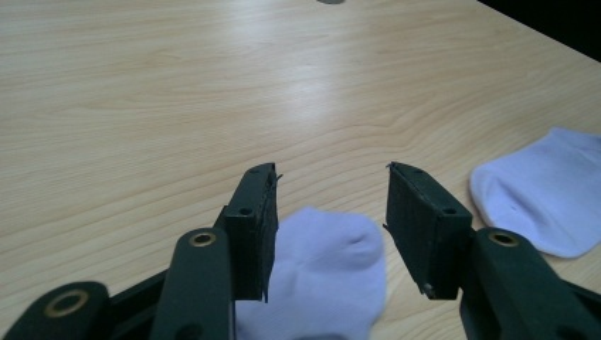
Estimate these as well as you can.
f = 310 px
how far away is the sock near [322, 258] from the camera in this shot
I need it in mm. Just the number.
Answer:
166
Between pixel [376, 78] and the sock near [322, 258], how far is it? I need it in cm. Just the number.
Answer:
21.3
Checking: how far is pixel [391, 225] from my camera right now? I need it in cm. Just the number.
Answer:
10.1
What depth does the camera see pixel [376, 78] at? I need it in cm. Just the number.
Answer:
31.2
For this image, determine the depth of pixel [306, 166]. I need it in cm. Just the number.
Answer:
22.5
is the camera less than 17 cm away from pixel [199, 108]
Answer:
No
